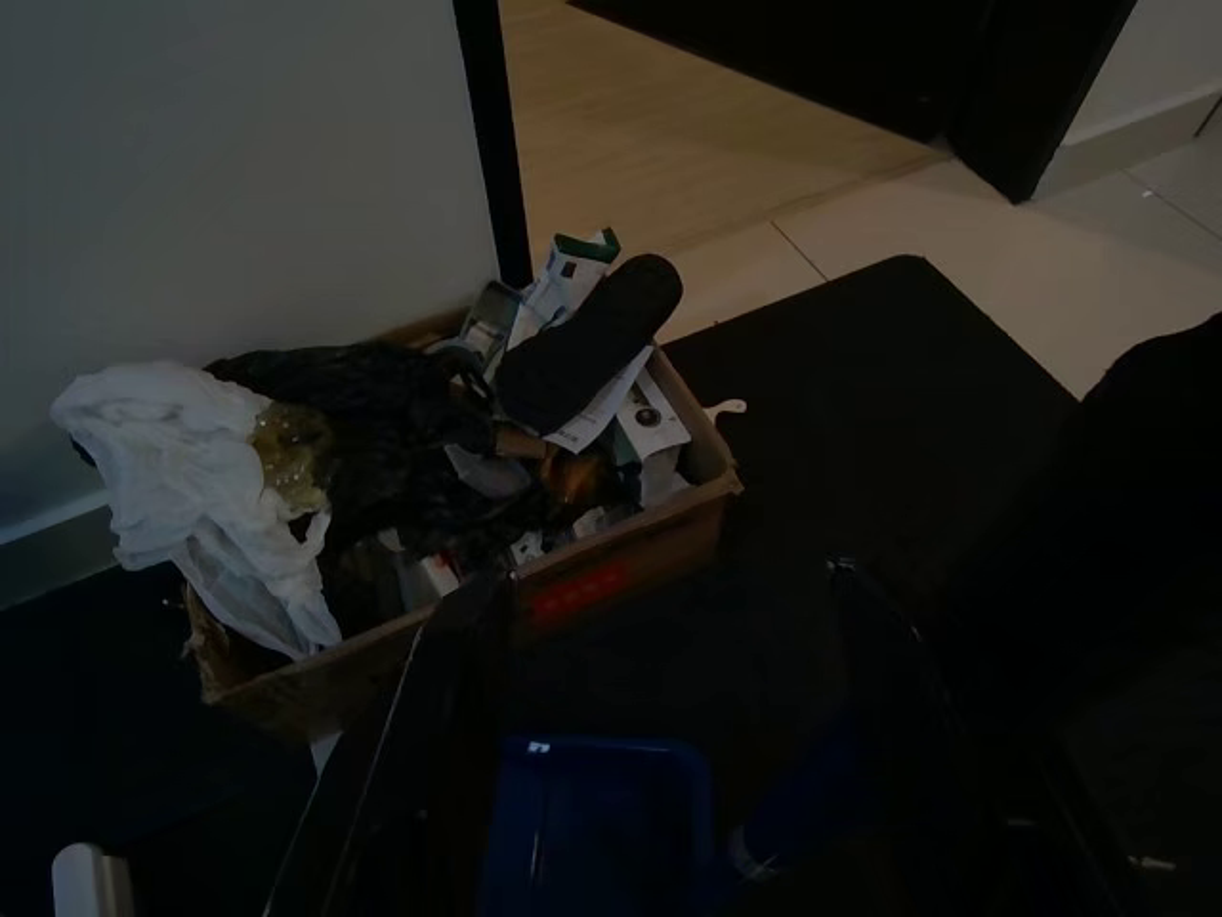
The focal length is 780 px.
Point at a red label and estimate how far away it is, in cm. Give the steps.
Location: (566, 597)
Edges: (531, 615), (625, 568)
Span in pixels = sqrt((625 - 531)^2 + (615 - 568)^2) = 105 px
True span: about 9.0 cm
Distance = focal length * true span / span in pixels = 780 * 9.0 / 105 = 66.9 cm
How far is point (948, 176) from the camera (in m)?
1.208
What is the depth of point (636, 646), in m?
0.724
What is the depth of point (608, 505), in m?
0.694
